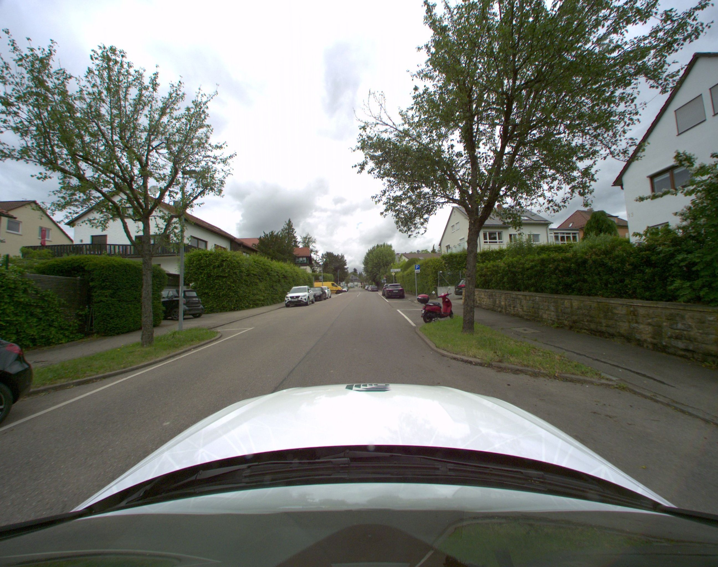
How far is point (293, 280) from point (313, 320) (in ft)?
64.6

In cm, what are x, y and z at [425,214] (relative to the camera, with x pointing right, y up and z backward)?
(209, 225, -912)

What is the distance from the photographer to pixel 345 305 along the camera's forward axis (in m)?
18.9

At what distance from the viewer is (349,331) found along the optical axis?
28.4 ft

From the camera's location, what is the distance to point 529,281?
31.0 ft

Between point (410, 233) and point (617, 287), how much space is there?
5.55 meters

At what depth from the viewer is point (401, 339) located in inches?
292

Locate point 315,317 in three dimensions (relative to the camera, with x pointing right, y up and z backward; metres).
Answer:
(-2.29, -1.62, -12.59)

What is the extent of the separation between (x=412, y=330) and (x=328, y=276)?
192 ft

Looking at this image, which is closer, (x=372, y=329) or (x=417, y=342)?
(x=417, y=342)

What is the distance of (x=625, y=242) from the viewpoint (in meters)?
6.20

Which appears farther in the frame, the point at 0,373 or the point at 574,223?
the point at 574,223

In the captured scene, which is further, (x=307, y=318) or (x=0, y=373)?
(x=307, y=318)

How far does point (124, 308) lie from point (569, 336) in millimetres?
13995

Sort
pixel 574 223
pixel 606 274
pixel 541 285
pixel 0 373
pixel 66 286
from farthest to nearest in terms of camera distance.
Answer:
pixel 574 223
pixel 66 286
pixel 541 285
pixel 606 274
pixel 0 373

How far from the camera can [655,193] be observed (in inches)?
213

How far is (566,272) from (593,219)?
41668mm

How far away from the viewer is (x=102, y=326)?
902cm

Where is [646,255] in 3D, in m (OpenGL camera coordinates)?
(5.79, 0.54, -5.52)

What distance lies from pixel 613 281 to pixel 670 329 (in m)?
1.62

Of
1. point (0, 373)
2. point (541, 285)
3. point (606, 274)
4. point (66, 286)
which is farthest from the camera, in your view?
point (66, 286)

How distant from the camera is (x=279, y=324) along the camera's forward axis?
10.8m

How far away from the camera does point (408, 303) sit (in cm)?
2016
